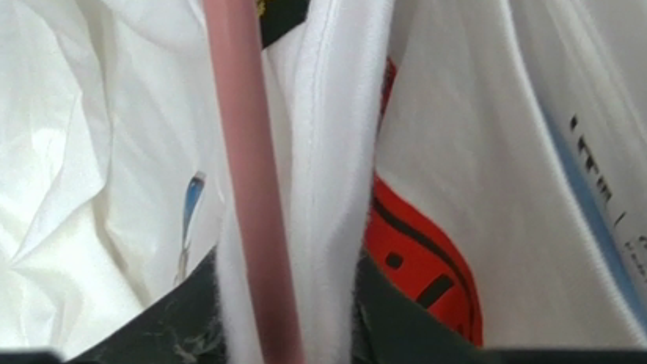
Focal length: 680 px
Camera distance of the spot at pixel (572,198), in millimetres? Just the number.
164
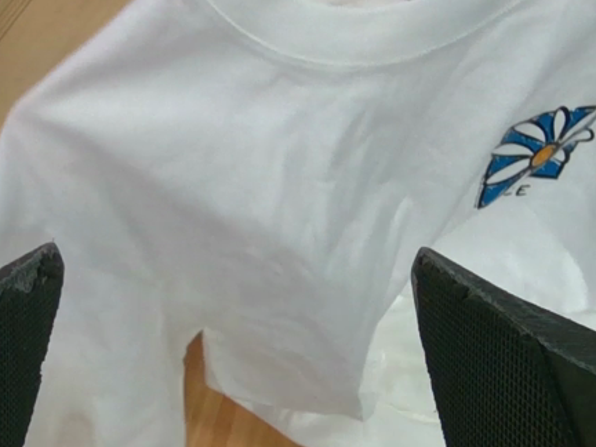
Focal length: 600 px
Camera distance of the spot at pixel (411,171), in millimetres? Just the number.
325
